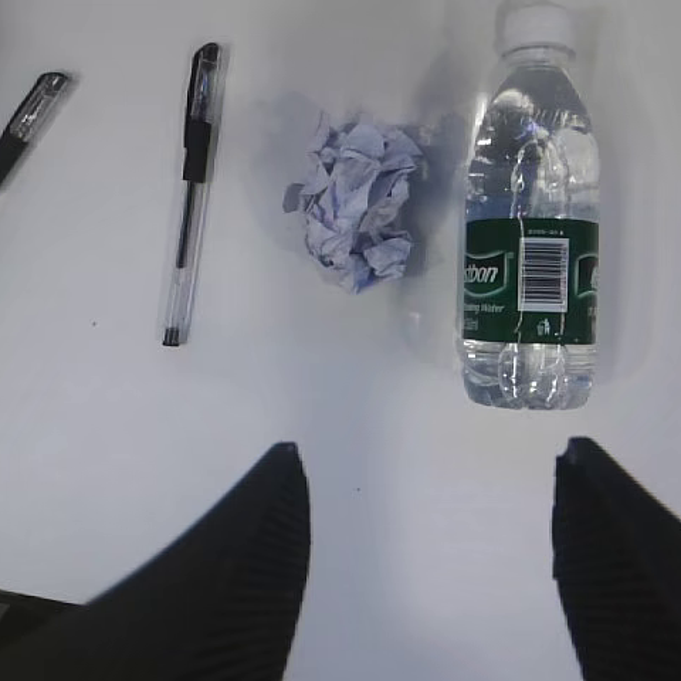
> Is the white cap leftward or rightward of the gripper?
right
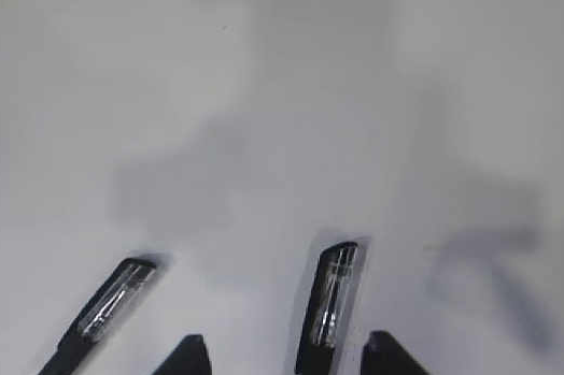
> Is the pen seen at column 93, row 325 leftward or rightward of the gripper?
left
